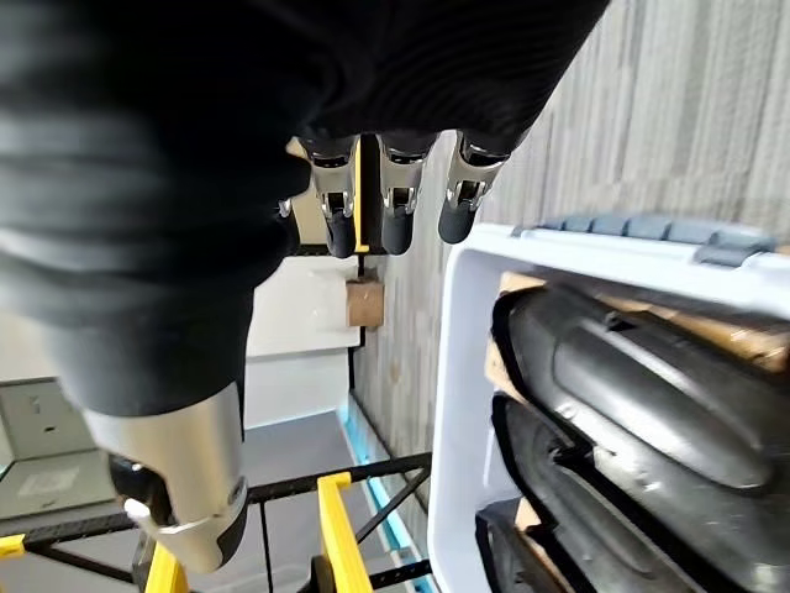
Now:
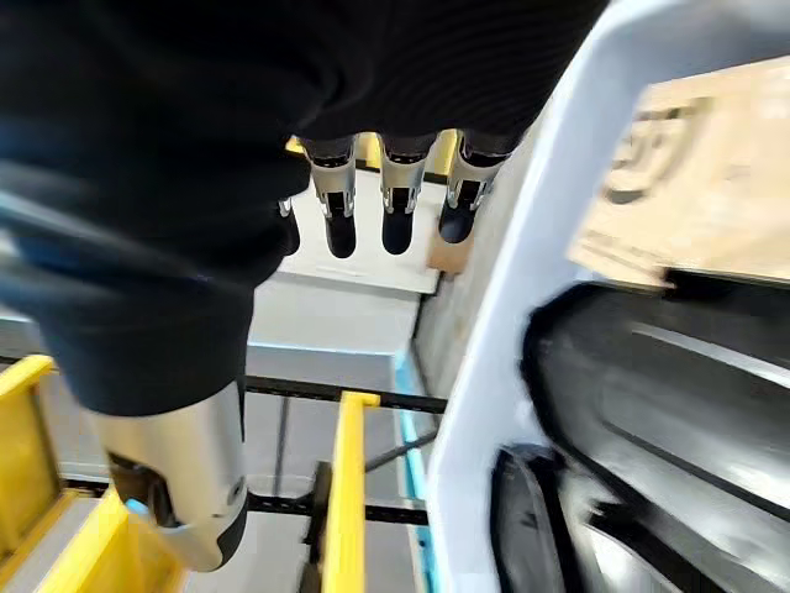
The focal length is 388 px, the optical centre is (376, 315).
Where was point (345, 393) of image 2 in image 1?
[319, 480]
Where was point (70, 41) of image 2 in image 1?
on the gripper
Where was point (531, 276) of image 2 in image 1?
[470, 376]
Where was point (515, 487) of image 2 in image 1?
[504, 541]
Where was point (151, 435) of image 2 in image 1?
on the gripper
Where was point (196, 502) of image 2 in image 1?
on the gripper
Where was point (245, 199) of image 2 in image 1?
on the gripper
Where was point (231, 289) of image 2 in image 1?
on the gripper
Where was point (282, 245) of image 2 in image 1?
on the gripper
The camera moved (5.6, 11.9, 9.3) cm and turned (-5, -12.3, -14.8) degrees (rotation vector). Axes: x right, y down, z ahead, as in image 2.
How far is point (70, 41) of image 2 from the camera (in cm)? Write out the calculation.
Match in image 1: it moves with the camera, so can't triangulate
Estimated depth ≈ 4.0 cm
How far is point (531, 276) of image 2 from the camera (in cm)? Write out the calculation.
Match in image 1: (470, 376)
Lens distortion: small
With the camera's turn undone = (470, 376) rotated by (5, 12.3, 14.8) degrees = (546, 380)
Disparity in y = 380 − 276 = 104 px
Pixels from centre = 380 − 315 = 65 px
Depth = (focal length × move down − pixels from centre × move ahead) / disparity = (388 × 11.9 − 65 × 9.3) / 104 = (4617.2 − 604.5) / 104 = 4012.7 / 104 = 38.6 cm
